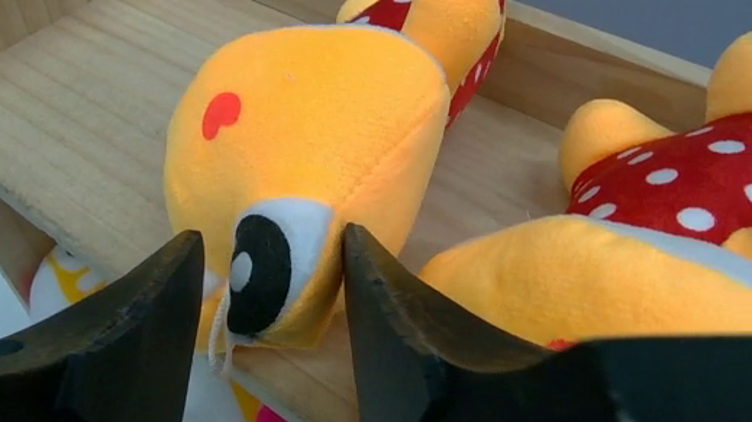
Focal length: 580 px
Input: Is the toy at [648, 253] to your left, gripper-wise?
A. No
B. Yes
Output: A. No
